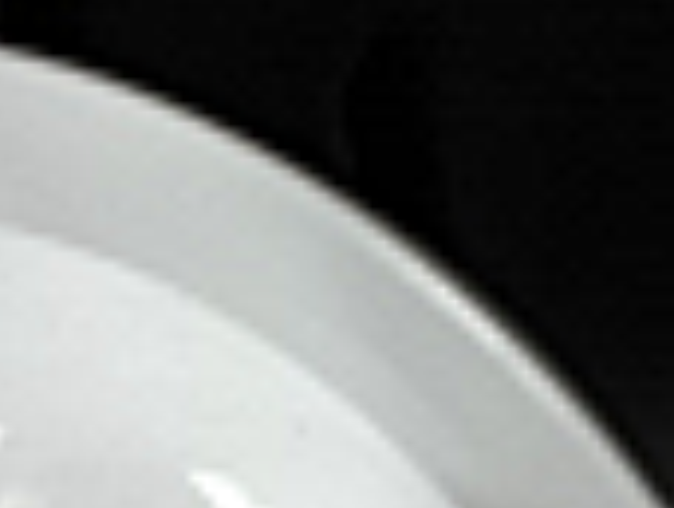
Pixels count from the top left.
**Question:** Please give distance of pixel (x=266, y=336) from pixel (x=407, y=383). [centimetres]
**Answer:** Roughly 2.3 cm in a straight line.

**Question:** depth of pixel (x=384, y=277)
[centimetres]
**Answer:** Somewhere near 11.1 cm.

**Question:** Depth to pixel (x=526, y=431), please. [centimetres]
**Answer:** Depth: 10.7 cm.

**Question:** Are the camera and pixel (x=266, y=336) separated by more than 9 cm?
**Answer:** yep

